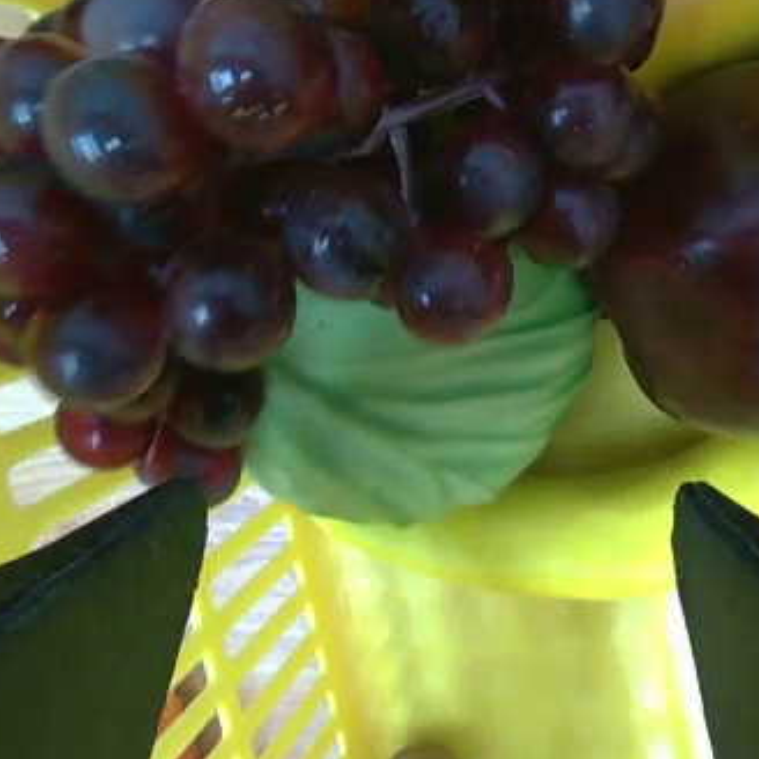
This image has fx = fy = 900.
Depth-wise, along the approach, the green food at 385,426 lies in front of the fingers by 2.7 centimeters.
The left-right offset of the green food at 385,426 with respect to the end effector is 1.1 centimeters to the left.
